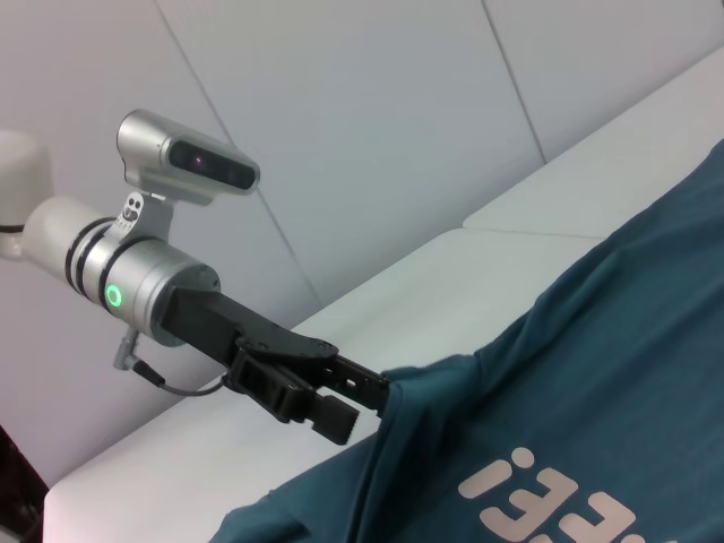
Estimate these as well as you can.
depth from camera for pixel (641, 378)
(in millimeters)
Answer:
462 millimetres
Tell me the distance from the camera to pixel (213, 378). (in millimeters)
Answer:
903 millimetres
need distance pixel (490, 29) to pixel (574, 144)
(in millimeters)
Answer:
221 millimetres
